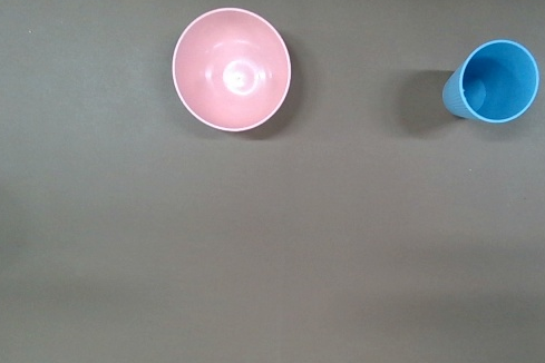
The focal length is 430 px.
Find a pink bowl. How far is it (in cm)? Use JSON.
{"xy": [231, 57], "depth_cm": 52.4}
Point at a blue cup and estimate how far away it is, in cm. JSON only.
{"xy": [494, 87], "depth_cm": 51.8}
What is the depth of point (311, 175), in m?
0.561
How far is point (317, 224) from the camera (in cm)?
57.1
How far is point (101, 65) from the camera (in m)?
0.538
